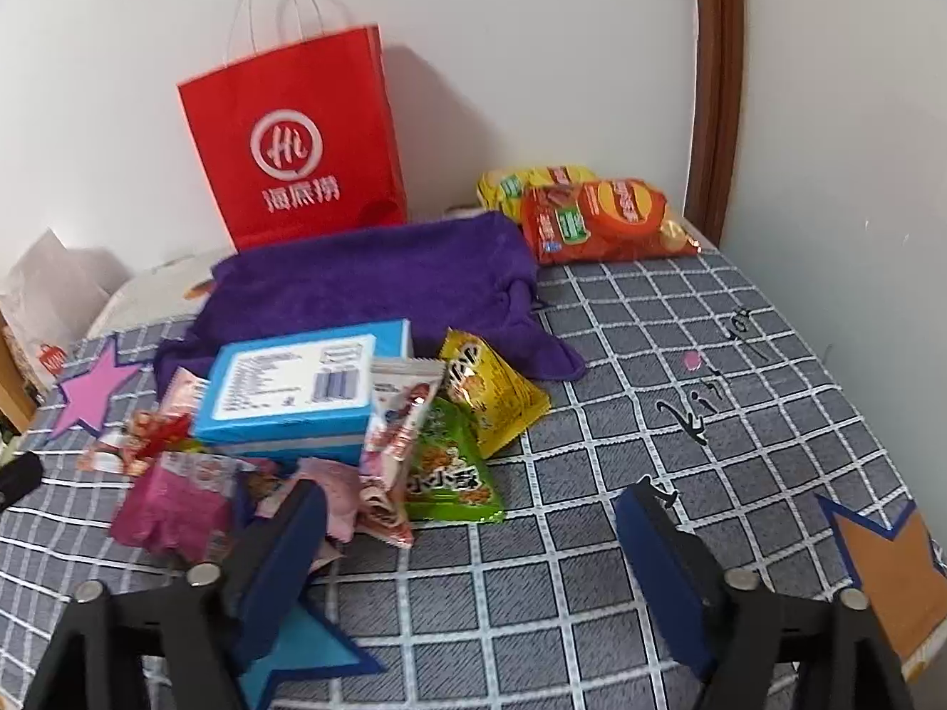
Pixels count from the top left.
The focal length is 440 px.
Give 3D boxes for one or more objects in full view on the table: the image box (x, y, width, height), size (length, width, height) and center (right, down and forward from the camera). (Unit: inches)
pink snack bag: [358, 357, 87, 191]; [2.8, 1.3, 3.6]; [-1.7, 2.3, 9.3] in

